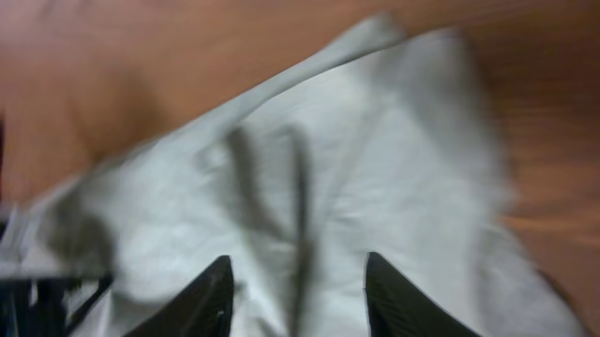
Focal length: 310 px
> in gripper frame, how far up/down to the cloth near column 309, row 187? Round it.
5 cm down
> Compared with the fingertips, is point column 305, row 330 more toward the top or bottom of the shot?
bottom
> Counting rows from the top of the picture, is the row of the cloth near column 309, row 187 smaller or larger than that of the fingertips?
smaller
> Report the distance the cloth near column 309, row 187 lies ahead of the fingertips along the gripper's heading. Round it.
16 cm
